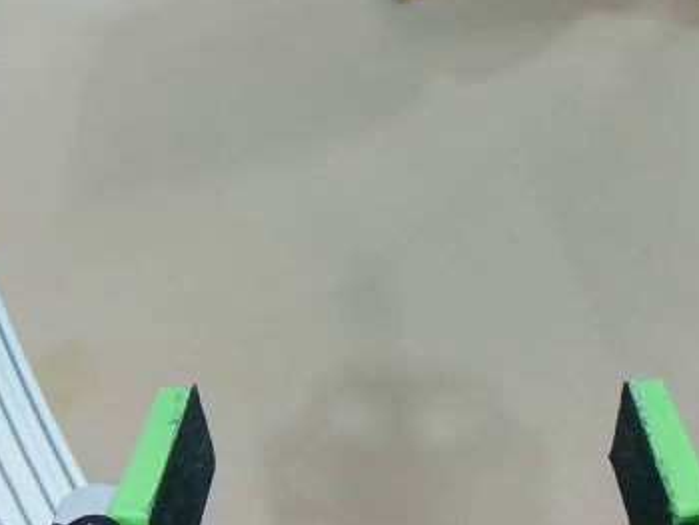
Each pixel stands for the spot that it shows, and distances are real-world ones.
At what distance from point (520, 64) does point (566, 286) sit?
0.522 ft

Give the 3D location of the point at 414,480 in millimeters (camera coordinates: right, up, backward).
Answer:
(37, -133, -427)

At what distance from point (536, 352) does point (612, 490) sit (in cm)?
10.1

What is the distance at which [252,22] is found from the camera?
0.502m

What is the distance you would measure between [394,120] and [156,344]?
21.5 cm

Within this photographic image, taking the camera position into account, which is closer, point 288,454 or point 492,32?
point 288,454

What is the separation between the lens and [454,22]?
1.618ft

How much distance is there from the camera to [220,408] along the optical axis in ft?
1.455

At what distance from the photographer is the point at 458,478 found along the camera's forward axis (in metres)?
0.426

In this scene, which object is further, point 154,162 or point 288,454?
point 154,162

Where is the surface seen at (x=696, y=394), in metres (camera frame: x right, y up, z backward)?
(0.221, -0.089, -0.426)

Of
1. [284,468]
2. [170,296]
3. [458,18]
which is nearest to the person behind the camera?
[284,468]

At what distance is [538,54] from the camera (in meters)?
0.484

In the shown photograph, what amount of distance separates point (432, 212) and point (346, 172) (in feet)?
0.204

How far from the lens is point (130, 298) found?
0.462 metres

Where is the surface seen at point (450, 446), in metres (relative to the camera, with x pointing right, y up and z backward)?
(0.060, -0.113, -0.430)

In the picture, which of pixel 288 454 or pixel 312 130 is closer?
pixel 288 454

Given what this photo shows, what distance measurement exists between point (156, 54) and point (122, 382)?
0.232 metres

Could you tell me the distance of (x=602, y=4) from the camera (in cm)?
49.0

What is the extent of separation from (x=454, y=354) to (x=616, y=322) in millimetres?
106

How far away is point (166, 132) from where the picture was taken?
1.595 feet

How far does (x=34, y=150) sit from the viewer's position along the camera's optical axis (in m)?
0.490

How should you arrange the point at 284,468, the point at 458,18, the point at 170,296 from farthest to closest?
the point at 458,18 → the point at 170,296 → the point at 284,468
